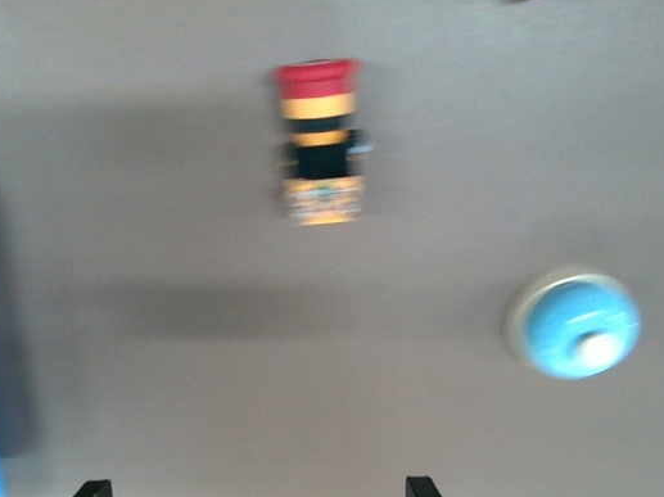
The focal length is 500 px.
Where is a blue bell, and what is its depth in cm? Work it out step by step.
Position in the image: (572, 321)
Edges: (541, 278), (604, 372)
Size in pixels = sqrt((604 - 541)^2 + (372 - 278)^2) = 113 px
Physical size: about 6.3 cm
Distance = focal length * physical size / size in pixels = 500 * 6.3 / 113 = 27.9 cm
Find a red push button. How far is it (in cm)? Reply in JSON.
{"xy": [321, 140], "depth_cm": 24.0}
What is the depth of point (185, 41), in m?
0.249
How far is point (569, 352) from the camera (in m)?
0.275
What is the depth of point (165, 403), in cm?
34.2
